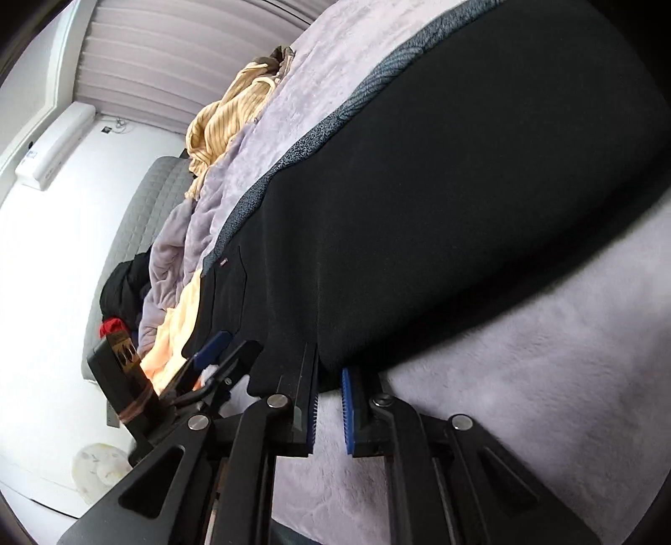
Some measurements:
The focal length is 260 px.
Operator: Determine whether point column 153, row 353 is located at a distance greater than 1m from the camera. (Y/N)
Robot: N
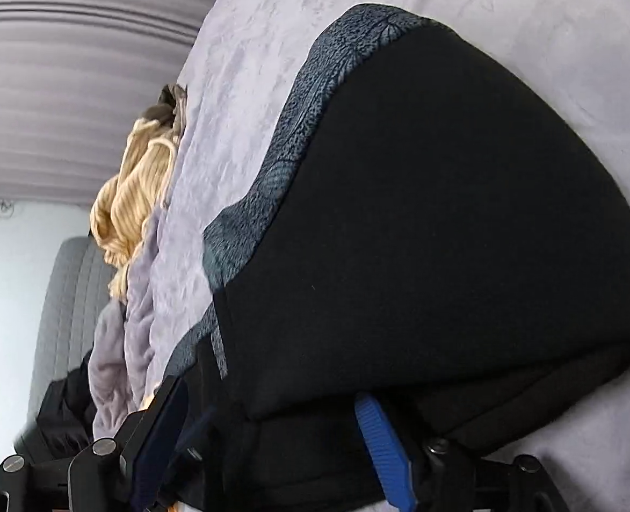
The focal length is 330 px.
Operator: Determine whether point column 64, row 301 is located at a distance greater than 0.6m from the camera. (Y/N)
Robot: Y
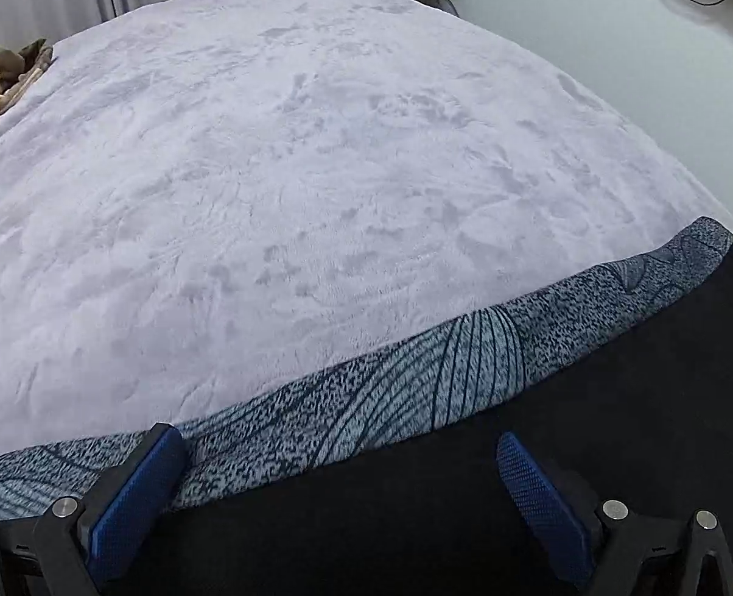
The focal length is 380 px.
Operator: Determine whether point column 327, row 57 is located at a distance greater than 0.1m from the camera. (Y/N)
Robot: Y
